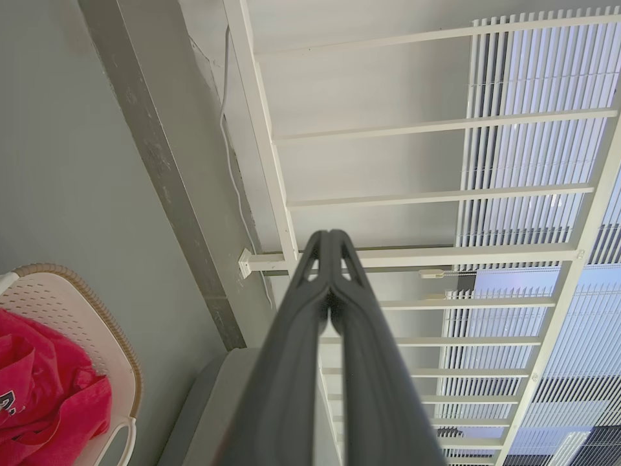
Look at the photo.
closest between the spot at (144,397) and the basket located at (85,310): the basket located at (85,310)
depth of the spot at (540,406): 1450 millimeters
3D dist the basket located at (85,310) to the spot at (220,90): 694 millimeters
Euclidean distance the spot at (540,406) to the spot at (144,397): 1693 millimeters
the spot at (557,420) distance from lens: 1499 millimeters
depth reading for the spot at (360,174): 1056 millimeters
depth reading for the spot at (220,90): 887 millimeters
